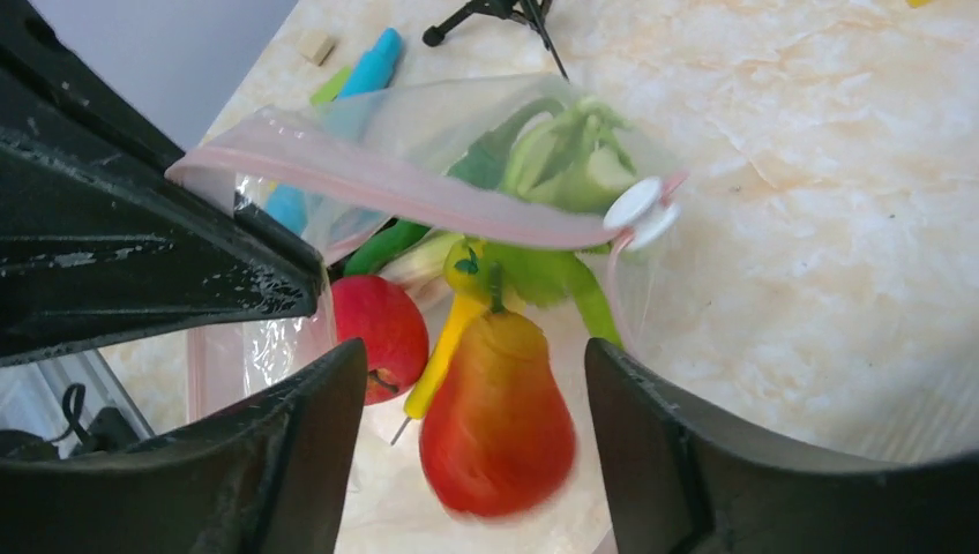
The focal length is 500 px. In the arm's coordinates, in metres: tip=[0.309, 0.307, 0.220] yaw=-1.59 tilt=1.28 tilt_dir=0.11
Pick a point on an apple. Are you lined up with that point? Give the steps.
Apple: at (375, 311)
Spot straight below the gripper: (597, 422)
Error right in the picture ≈ -0.098 m
Error up in the picture ≈ 0.052 m
Picture right, in the arm's axes = (cos(yaw), sin(yaw)) = (cos(-1.59), sin(-1.59)) = (-0.019, -1.000)
Picture up, in the arm's axes = (-sin(yaw), cos(yaw)) = (1.000, -0.019)
Move = error right × picture right + error up × picture up = -0.098 × (-0.019, -1.000) + 0.052 × (1.000, -0.019) = (0.054, 0.097) m
New position = tip + move = (0.309, 0.307) + (0.054, 0.097) = (0.363, 0.404) m
Length of the move = √(0.054² + 0.097²) = 0.111 m
Lined up (within 0.02 m)? 0.111 ≥ 0.02, so no
